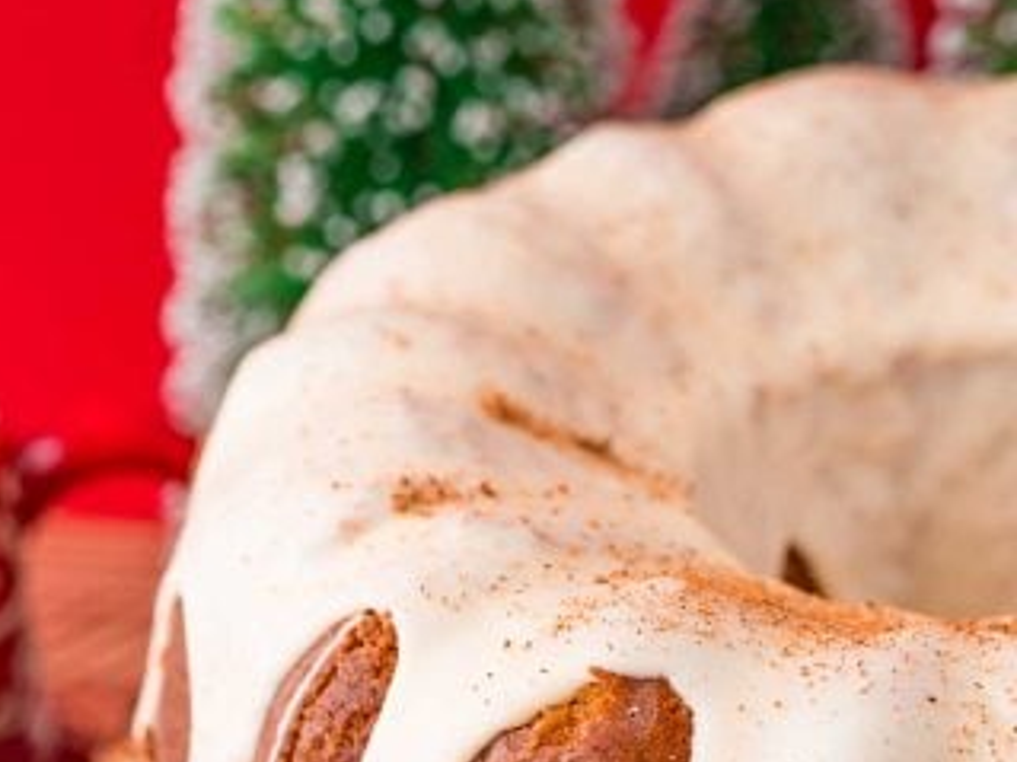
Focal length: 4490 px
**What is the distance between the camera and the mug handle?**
79.1 centimetres

